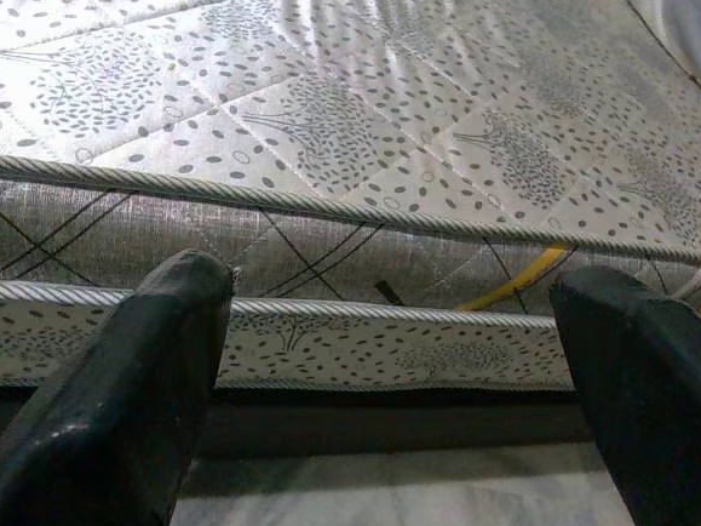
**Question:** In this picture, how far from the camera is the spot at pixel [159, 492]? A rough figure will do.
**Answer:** about 0.07 m

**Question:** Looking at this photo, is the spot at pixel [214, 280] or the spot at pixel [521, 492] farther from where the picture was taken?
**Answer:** the spot at pixel [521, 492]

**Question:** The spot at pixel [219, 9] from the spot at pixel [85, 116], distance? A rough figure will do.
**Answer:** about 0.17 m

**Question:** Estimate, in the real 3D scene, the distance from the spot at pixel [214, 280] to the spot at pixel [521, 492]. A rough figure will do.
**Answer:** about 0.74 m

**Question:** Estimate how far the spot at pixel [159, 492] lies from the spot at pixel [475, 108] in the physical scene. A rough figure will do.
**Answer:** about 0.41 m

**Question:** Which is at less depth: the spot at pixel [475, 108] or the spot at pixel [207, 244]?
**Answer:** the spot at pixel [207, 244]

